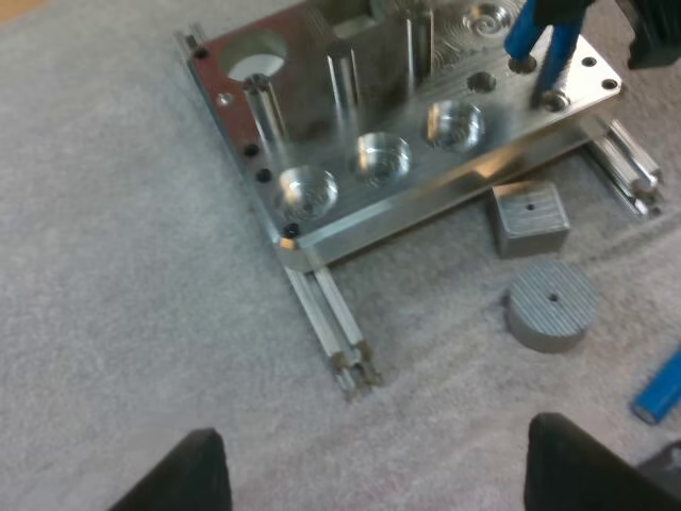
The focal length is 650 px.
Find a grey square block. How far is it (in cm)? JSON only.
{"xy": [530, 218], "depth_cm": 41.0}
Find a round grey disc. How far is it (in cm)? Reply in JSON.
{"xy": [551, 297], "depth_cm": 38.7}
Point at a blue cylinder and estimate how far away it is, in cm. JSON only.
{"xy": [661, 396], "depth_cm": 36.7}
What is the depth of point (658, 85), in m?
0.482
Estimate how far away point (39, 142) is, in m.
0.516
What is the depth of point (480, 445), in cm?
37.9
